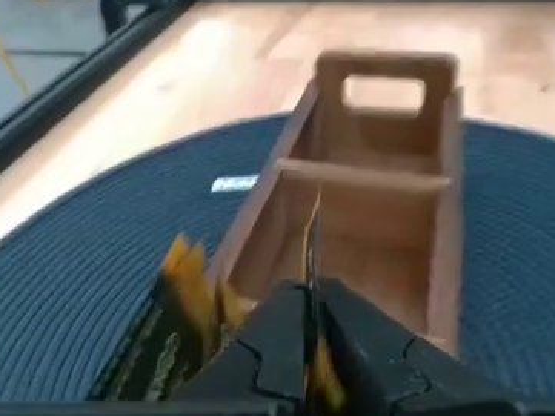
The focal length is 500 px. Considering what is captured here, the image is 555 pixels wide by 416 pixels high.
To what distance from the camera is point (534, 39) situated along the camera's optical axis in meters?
0.410

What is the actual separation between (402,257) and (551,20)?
0.343 metres

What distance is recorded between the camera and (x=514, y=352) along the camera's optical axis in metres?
0.187

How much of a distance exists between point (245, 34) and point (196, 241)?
11.23 inches

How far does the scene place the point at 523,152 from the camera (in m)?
0.279

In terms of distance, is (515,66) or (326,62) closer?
(326,62)

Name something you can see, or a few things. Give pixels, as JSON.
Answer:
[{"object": "yellow sachet", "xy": [171, 323]}]

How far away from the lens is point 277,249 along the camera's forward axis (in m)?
0.211

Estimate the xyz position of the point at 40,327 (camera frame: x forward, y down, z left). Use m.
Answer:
(0.206, 0.051, 0.101)

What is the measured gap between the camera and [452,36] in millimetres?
425

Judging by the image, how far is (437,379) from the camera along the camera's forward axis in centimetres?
6.2

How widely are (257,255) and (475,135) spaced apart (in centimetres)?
17.3

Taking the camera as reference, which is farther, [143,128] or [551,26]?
[551,26]

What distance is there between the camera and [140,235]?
25.0 centimetres

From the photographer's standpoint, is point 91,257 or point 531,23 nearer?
point 91,257

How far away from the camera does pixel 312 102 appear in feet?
0.799

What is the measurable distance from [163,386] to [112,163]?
0.228m

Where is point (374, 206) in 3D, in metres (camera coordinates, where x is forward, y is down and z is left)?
(0.206, -0.001, -0.039)
